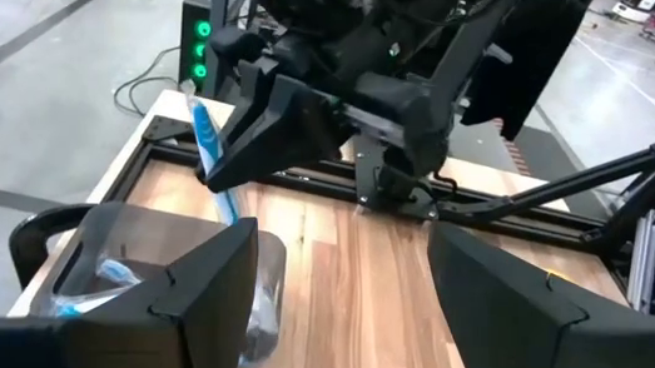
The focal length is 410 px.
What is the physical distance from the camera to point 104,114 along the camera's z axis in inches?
76.90

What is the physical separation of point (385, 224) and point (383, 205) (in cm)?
2.8

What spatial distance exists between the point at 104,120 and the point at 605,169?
2019 millimetres

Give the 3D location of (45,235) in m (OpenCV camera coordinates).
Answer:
(-0.292, 0.054, 0.406)

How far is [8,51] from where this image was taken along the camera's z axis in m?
2.115

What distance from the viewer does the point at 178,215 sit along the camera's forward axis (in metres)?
0.405

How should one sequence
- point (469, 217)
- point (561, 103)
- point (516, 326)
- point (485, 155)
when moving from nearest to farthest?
1. point (516, 326)
2. point (469, 217)
3. point (485, 155)
4. point (561, 103)

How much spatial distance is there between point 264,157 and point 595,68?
5537 millimetres

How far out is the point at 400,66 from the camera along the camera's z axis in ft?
0.853

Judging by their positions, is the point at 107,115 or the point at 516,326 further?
the point at 107,115

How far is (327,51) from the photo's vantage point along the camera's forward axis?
227 millimetres

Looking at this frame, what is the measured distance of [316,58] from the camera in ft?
0.759

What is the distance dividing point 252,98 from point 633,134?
4172mm

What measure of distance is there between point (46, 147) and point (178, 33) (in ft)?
4.757

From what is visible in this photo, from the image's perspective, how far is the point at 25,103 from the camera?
1858 millimetres

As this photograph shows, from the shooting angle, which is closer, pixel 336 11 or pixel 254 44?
pixel 336 11

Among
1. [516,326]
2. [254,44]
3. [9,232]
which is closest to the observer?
[516,326]

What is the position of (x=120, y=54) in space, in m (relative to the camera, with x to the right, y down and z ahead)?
(-1.269, -0.796, 2.406)

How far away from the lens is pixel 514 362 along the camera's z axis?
72 millimetres

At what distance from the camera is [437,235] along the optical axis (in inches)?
4.03

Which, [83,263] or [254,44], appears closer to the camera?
[254,44]

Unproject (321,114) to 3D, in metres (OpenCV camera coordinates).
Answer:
(-0.004, -0.038, 0.219)

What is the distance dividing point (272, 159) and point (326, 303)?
0.286 meters
